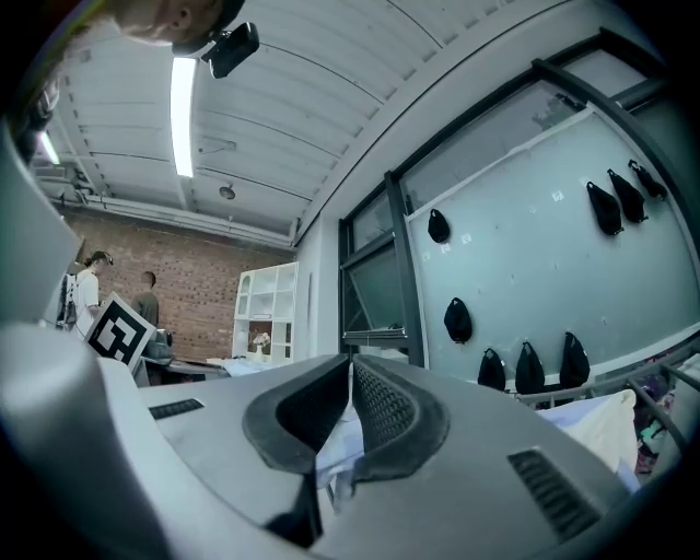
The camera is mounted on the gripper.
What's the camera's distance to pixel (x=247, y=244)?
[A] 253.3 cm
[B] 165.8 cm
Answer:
A
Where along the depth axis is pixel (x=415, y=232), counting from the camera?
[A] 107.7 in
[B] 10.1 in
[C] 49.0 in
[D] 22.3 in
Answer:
C
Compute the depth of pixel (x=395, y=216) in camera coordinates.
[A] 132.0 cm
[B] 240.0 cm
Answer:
A
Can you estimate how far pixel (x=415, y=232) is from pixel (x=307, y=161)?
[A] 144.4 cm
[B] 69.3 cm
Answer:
A
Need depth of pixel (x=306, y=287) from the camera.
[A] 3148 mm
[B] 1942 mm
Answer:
B
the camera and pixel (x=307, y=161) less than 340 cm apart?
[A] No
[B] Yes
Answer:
B
